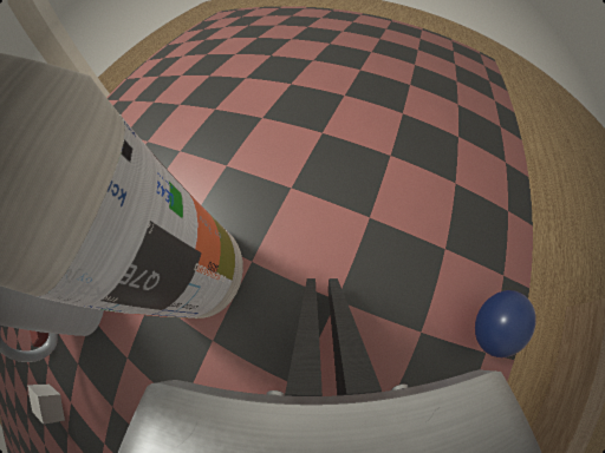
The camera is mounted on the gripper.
[request] How far is the bottle @ (99, 207) from where the picture was taken in centimetres?
[reply] around 4.0 centimetres
[request] In terms of distance from the camera, by what margin does the spot at (281, 236) exceed the ball @ (505, 323) in centimetres?
[reply] around 6.7 centimetres
[request] If you measured straight from the bottle @ (99, 207) to the ball @ (505, 323) with a ruler, what would you get in centimetres?
[reply] around 17.3 centimetres
[request] Any idea how far the spot at (394, 81) is from the spot at (353, 50) in centimetres?
[reply] around 8.5 centimetres
[request] I want to know how far the spot at (281, 28) is from the camera. Report lengths in centimetres.
[reply] around 28.3 centimetres
